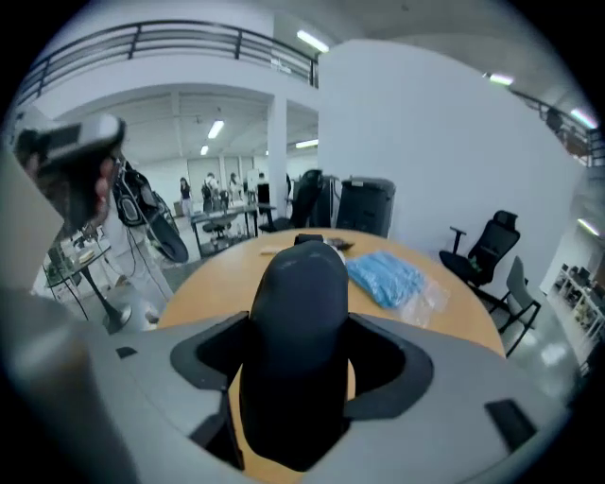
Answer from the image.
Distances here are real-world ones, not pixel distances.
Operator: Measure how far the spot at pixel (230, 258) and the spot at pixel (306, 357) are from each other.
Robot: Around 0.488 m
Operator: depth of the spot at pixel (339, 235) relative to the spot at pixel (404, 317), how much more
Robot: Around 0.411 m
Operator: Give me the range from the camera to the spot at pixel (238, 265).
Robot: Around 0.461 m
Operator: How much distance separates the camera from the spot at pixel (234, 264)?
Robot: Around 0.464 m
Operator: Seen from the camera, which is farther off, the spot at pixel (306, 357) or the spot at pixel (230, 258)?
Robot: The spot at pixel (230, 258)
